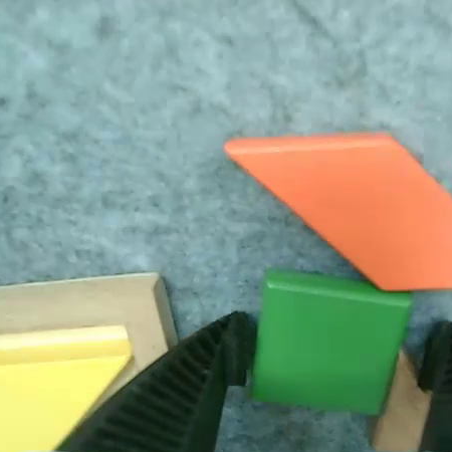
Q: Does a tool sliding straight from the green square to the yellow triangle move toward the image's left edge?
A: yes
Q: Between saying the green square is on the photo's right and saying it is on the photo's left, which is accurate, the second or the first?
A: the first
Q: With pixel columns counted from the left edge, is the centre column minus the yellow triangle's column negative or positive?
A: positive
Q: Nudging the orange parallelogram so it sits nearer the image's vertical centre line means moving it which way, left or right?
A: left
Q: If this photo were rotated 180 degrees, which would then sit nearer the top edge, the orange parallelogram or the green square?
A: the green square
